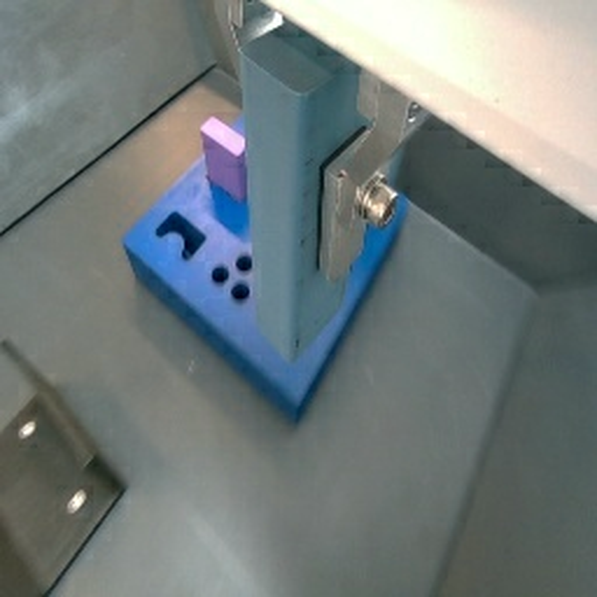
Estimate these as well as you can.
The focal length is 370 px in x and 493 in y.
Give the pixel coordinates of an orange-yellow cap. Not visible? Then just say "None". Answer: None
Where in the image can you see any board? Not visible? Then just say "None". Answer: (222, 315)
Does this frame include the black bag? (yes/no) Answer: no
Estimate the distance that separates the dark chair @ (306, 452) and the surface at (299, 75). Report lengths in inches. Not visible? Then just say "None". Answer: None
